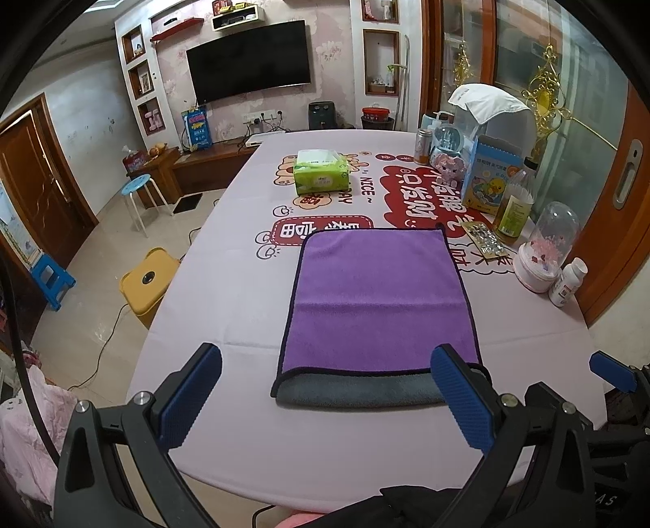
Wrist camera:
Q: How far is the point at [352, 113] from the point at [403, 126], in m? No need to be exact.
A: About 0.47 meters.
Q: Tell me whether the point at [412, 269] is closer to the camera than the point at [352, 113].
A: Yep.
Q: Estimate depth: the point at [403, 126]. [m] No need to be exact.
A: About 1.80 meters.
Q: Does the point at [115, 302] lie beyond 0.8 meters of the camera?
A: Yep.
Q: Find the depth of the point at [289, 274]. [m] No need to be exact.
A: About 0.44 meters.
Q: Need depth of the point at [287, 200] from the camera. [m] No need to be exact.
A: About 0.60 meters.
